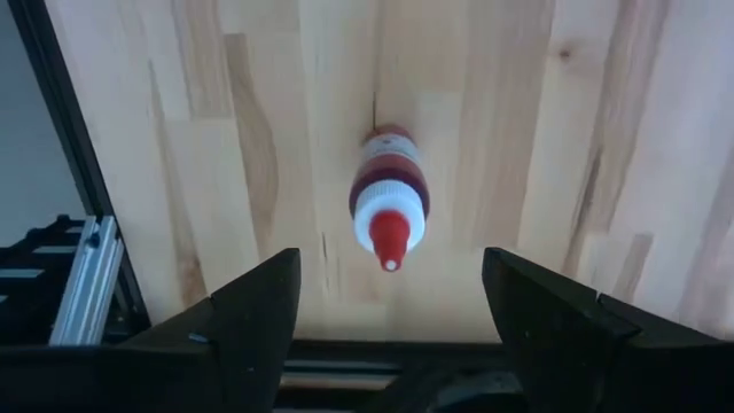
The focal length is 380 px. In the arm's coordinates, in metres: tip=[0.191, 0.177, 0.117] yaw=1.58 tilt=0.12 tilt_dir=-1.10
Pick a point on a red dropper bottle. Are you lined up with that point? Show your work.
Red dropper bottle: pixel (389, 199)
Where the gripper would land: (403, 240)
Offset right in the image ≈ -0.006 m
Offset up in the image ≈ 0.007 m
Image right, in the arm's axes = (cos(yaw), sin(yaw)) = (cos(1.58), sin(1.58)) = (-0.009, 1.000)
Image up, in the arm's axes = (-sin(yaw), cos(yaw)) = (-1.000, -0.009)
Move = offset right × image right + offset up × image up = -0.006 × (-0.009, 1.000) + 0.007 × (-1.000, -0.009) = (-0.007, -0.006) m
Goal = tip + move = (0.191, 0.177) + (-0.007, -0.006) = (0.184, 0.171) m
Distance to move = √((-0.007)² + (-0.006)²) = 0.009 m
Lined up (within 0.02 m)? 0.009 < 0.02, so yes
